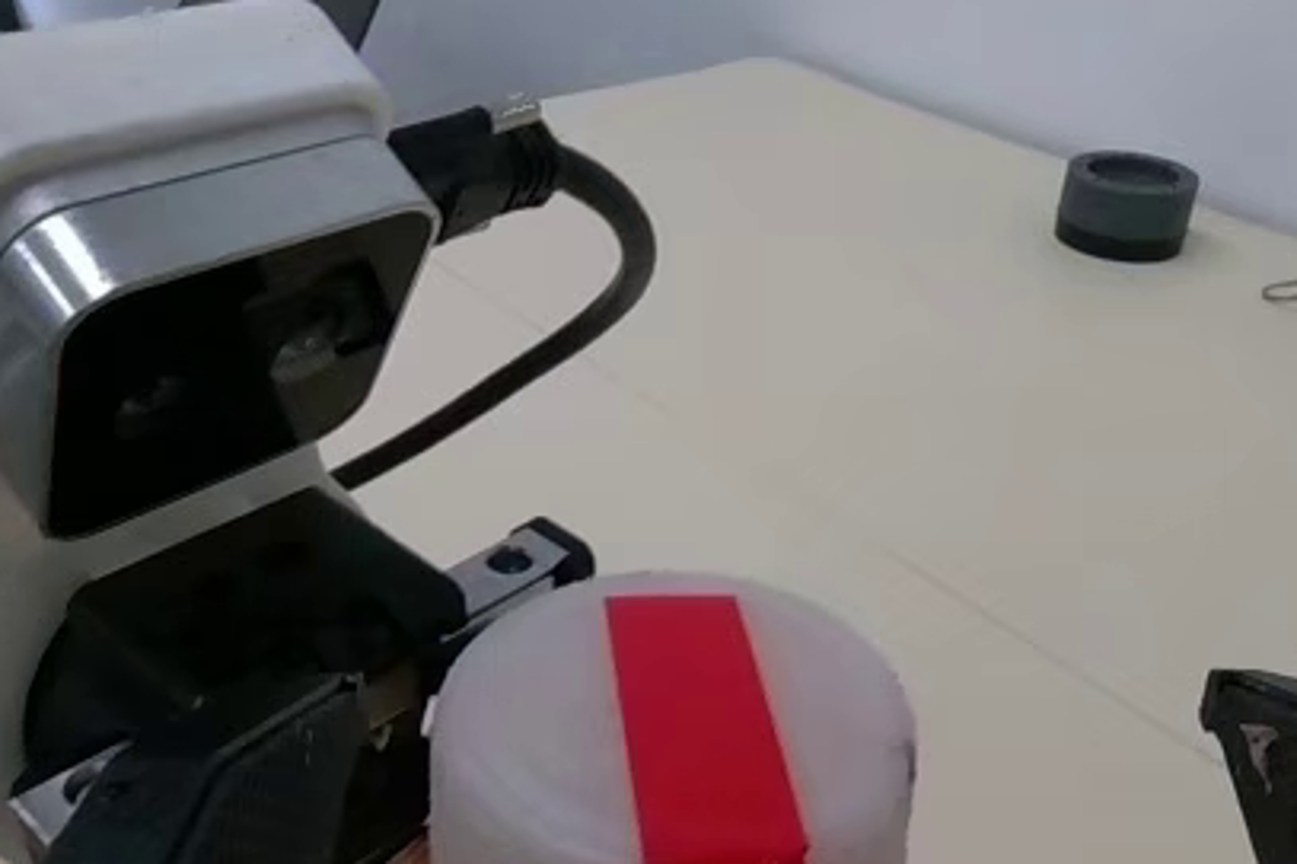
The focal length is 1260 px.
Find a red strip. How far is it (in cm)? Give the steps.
Position in the image: (715, 792)
Edge pixels: (637, 800), (792, 788)
Size in the image = sqrt((792 - 637)^2 + (800 - 788)^2) = 155 px
Real size: about 1.2 cm
Depth = focal length * real size / size in the image = 1260 * 1.2 / 155 = 9.8 cm
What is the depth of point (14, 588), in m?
0.137
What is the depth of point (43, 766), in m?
0.149
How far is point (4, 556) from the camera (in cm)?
13.3
